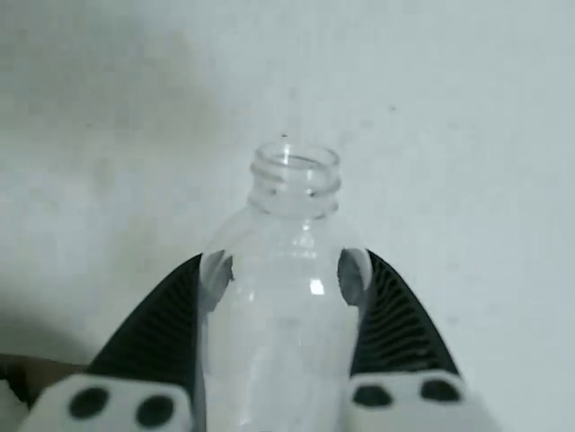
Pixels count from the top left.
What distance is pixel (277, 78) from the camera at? 176 millimeters.
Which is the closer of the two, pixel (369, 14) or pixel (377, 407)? Pixel (377, 407).
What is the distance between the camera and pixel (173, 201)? 180 millimeters.
